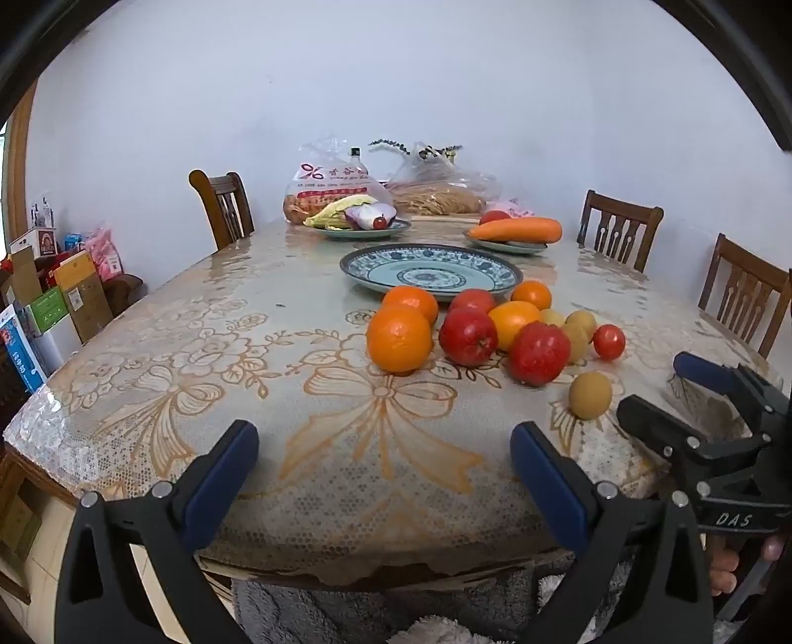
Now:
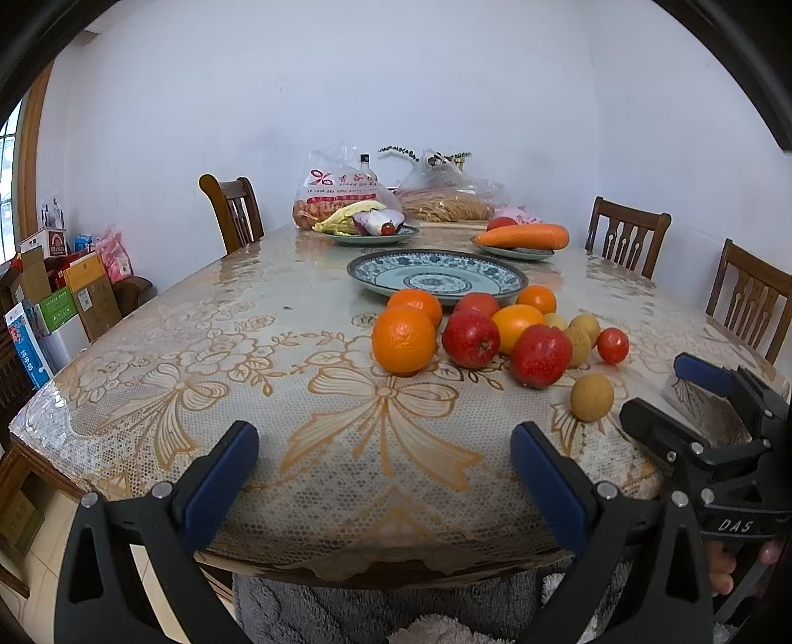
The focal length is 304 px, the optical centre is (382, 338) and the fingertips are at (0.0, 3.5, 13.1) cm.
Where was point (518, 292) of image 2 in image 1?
[513, 287]
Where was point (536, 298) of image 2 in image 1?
[531, 294]
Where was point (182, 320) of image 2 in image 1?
[174, 320]
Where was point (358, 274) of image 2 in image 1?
[351, 270]
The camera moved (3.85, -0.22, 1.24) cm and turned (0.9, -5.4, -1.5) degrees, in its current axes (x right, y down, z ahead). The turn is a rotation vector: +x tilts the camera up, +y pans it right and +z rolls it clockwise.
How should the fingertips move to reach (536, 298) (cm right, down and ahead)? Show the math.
Same point in image 1: (531, 294)
Lens distortion: too large to triangulate
Depth by eye ≈ 20.2 cm
Right of the camera ≈ 11.3 cm
Down from the camera ≈ -3.0 cm
Offset = (right, down, depth) − fingertips = (11.3, -3.0, 20.2) − (0.0, 3.5, 13.1) = (11.3, -6.5, 7.1) cm
Between the fingers? no
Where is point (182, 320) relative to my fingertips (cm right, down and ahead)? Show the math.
Same point in image 1: (174, 320)
Lens distortion: too large to triangulate
Depth by eye ≈ 23.0 cm
Right of the camera ≈ -18.0 cm
Down from the camera ≈ -1.6 cm
Offset = (right, down, depth) − fingertips = (-18.0, -1.6, 23.0) − (0.0, 3.5, 13.1) = (-18.0, -5.1, 9.9) cm
Between the fingers? no
